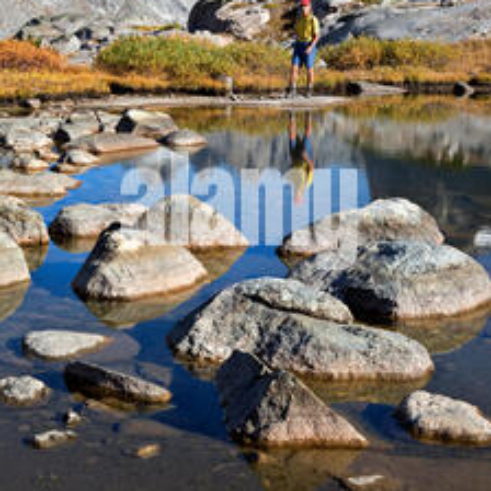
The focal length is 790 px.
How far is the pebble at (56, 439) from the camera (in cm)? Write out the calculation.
Opposite edges: (32, 444), (74, 432)
Actual size ≈ 33.8 cm
Apparent size = √((74 − 32)² + (444 − 432)²) = 44 px
Depth = focal length × actual size ÷ apparent size = 790 × 33.8 ÷ 44 = 606.9 cm
